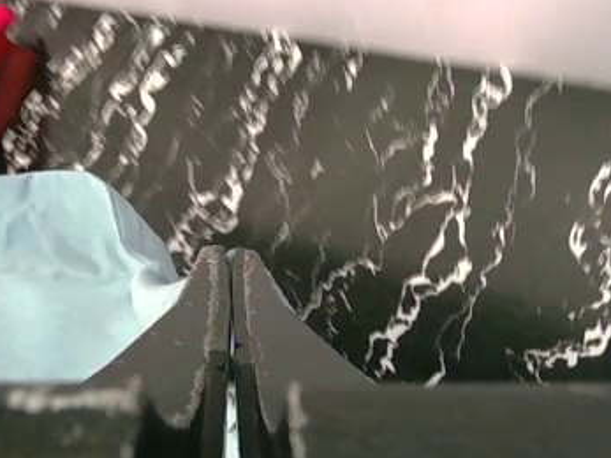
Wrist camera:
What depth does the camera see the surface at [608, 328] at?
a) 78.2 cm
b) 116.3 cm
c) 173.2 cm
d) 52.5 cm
d
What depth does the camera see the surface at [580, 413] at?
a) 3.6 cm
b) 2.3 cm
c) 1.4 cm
a
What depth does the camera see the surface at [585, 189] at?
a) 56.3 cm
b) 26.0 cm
a
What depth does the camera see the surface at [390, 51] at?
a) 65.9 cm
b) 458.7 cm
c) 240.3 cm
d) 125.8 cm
a
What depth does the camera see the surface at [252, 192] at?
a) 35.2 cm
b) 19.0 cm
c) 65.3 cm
c
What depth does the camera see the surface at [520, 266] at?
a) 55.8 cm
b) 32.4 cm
a
